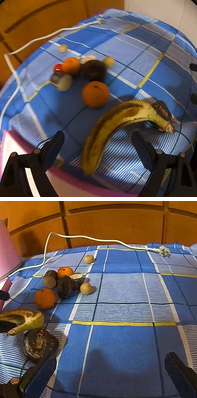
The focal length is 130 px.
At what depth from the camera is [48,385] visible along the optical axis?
12.3 centimetres

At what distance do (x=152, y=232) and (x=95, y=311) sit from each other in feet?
1.321

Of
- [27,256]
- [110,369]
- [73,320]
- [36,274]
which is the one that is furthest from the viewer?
[27,256]

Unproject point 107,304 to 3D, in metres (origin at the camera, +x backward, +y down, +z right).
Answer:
(-0.223, 0.009, 0.016)

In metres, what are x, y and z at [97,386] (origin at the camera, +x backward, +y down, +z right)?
(-0.119, 0.093, -0.003)

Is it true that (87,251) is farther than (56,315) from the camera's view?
Yes

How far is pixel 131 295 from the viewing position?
9.19 inches

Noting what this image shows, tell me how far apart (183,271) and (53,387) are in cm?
36.4

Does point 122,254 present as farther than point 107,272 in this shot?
Yes

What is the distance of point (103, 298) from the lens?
238 mm

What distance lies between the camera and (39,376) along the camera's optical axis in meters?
0.071

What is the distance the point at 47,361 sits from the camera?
0.280 feet

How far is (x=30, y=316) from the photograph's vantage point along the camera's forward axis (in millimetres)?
176

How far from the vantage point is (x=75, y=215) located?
427 mm

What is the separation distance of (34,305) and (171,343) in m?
0.254

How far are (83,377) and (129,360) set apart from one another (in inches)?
2.25

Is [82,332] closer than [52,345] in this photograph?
No

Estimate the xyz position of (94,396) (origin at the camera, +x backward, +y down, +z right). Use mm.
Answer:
(-110, 101, -7)

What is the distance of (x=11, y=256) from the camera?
1.291 feet

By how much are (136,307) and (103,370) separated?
0.118m

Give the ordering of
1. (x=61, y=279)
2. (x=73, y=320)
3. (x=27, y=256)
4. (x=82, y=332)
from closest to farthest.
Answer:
(x=82, y=332)
(x=73, y=320)
(x=61, y=279)
(x=27, y=256)

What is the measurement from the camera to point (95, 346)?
163 mm

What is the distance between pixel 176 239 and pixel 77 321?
48.6 centimetres
